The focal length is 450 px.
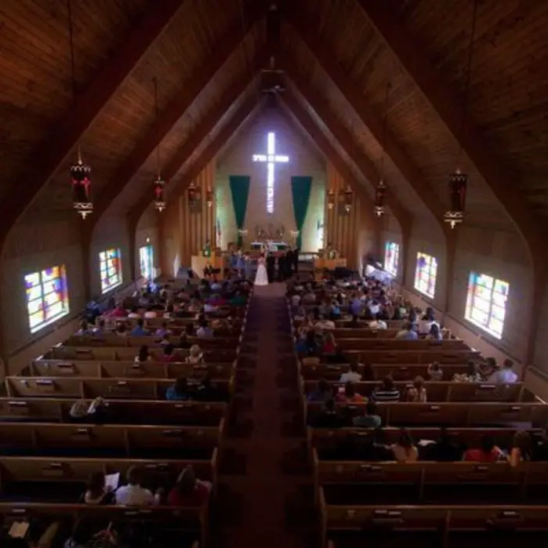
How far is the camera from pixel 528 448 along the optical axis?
19.6ft

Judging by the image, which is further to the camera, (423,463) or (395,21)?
(395,21)

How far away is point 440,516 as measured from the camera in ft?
16.1

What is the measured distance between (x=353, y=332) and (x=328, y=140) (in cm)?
1064

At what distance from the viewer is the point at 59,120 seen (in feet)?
28.0

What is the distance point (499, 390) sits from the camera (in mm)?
8150

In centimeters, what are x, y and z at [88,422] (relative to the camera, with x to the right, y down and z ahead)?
(-282, 226, 689)

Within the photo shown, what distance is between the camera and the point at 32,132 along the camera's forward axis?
8201 millimetres

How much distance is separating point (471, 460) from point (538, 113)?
512 centimetres

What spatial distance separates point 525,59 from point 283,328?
9489mm

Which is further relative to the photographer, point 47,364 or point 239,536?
point 47,364

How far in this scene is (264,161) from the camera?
2483 cm

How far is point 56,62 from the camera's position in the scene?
23.2ft

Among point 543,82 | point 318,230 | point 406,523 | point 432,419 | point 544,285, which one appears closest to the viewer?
point 406,523

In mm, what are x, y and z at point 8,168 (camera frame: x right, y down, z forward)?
(-4963, -1976, 8489)

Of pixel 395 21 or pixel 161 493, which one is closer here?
pixel 161 493

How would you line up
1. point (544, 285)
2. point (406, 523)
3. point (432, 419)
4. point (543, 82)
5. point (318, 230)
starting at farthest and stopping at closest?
point (318, 230) > point (544, 285) > point (432, 419) > point (543, 82) > point (406, 523)

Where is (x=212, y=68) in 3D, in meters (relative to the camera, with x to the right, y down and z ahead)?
(-1.49, -4.93, 10.92)

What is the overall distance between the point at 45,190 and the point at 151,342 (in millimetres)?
4225

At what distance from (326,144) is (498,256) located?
9.99 meters

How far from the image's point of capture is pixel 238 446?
7.50 metres

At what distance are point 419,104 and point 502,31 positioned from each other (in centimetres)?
381

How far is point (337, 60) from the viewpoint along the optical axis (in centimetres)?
1129
